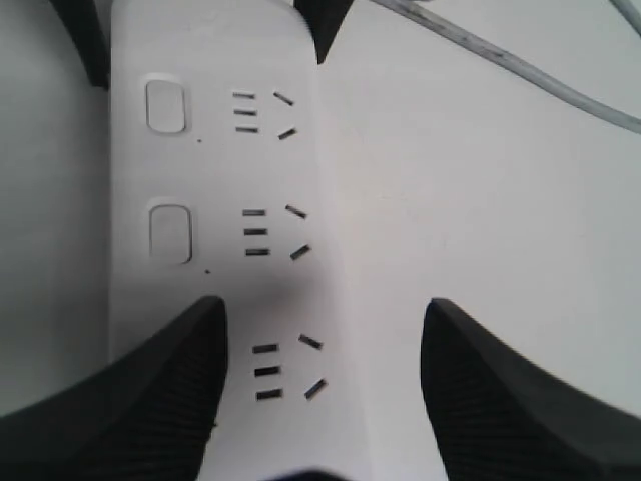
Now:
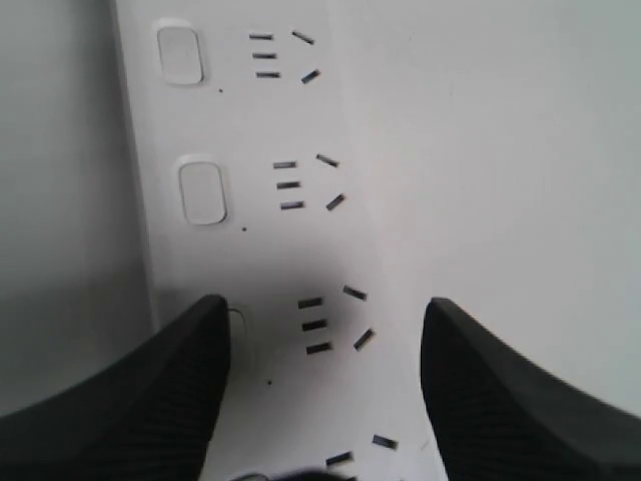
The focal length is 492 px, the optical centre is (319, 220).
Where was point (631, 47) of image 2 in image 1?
[626, 184]
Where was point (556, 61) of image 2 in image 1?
[551, 199]
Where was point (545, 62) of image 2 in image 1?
[540, 200]
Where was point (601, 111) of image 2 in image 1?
[594, 250]
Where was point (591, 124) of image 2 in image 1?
[584, 264]
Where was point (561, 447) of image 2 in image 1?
on the gripper
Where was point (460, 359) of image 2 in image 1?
on the gripper
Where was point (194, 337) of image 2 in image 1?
on the gripper
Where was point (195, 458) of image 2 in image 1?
on the gripper
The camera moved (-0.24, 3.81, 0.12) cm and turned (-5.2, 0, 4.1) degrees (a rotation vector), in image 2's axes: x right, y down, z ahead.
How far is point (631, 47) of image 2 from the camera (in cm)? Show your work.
In image 1: (626, 184)
Lens distortion: small
Corrected for the turn = (626, 184) rotated by (5.2, 0, -4.1) degrees = (625, 116)
Disparity in y = 116 - 47 = 69 px
Pixels from centre = 116 - 220 = -104 px
Depth = (focal length × move down - pixels from centre × move ahead) / disparity = (492 × 3.81 - (-104) × 0.12) / 69 = (1874.52 - (-12.48)) / 69 = 1887 / 69 = 27.3 cm
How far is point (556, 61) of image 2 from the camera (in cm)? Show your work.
In image 1: (551, 199)
Lens distortion: small
Corrected for the turn = (551, 199) rotated by (5.2, 0, -4.1) degrees = (550, 137)
Disparity in y = 137 - 61 = 76 px
Pixels from centre = 137 - 220 = -83 px
Depth = (focal length × move down - pixels from centre × move ahead) / disparity = (492 × 3.81 - (-83) × 0.12) / 76 = (1874.52 - (-9.96)) / 76 = 1884.48 / 76 = 24.8 cm
